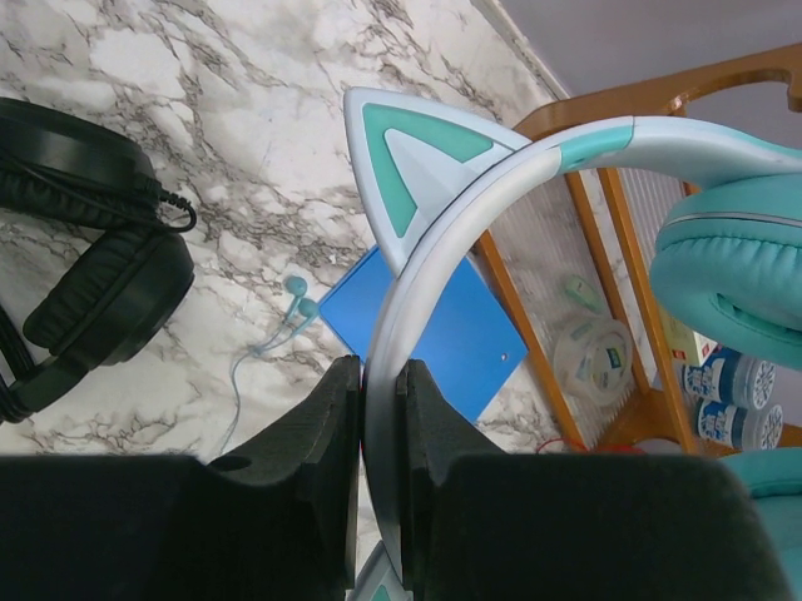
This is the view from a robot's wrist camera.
lateral correction for the teal headphones located at 439,169: right
the black headphones located at 68,169 left-right relation to gripper: left
distance, fingertips to the cat ear located at 419,150: 6.5cm
